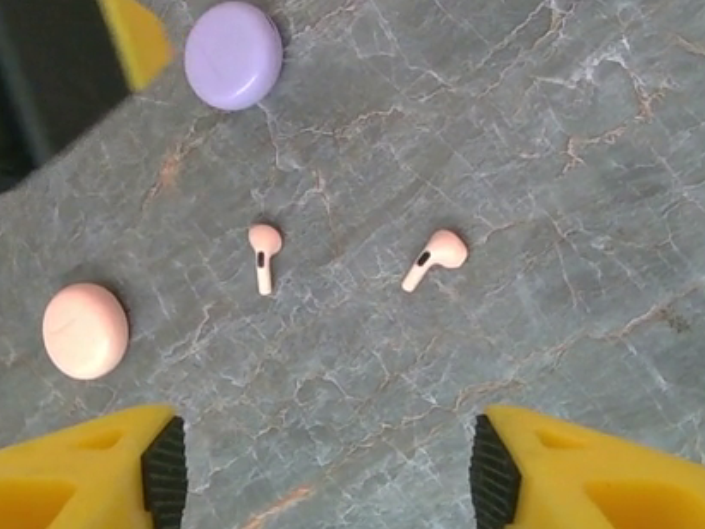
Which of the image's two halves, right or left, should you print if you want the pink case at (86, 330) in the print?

left

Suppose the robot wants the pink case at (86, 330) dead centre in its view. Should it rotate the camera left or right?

left

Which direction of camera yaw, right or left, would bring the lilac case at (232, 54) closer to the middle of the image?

left

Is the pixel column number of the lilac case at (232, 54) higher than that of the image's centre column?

no

